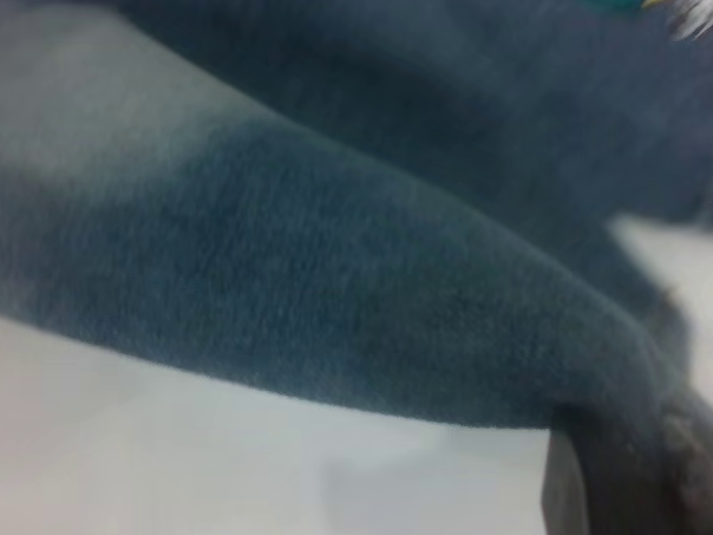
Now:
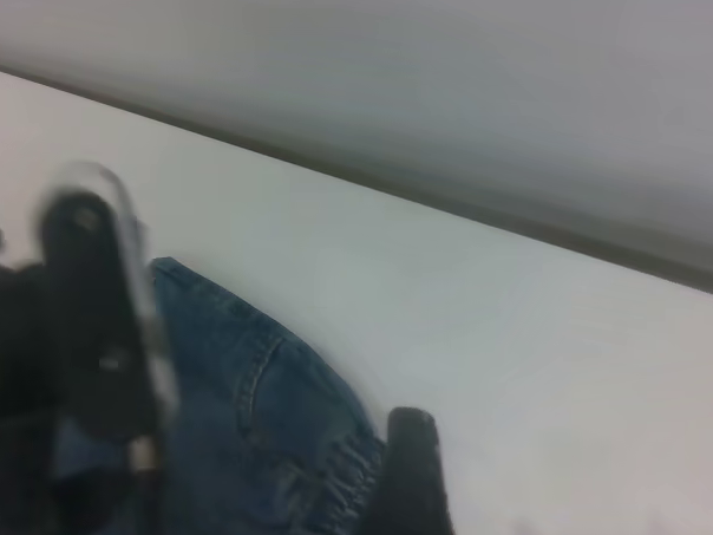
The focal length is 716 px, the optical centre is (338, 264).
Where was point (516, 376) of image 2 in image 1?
out of view
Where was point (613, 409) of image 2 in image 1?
out of view
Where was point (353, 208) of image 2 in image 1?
out of view
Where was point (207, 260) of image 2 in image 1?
out of view
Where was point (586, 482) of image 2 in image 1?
out of view
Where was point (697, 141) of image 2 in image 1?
out of view
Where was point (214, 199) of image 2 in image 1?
out of view
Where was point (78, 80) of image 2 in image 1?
out of view
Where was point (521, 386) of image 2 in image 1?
out of view
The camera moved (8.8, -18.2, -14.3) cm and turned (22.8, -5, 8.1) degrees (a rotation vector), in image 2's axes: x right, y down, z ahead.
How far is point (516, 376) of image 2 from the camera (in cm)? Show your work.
Same point in image 1: out of view, so can't triangulate
Depth ≈ 48.1 cm
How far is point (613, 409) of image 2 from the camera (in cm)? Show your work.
Same point in image 1: out of view, so can't triangulate
Depth ≈ 46.2 cm
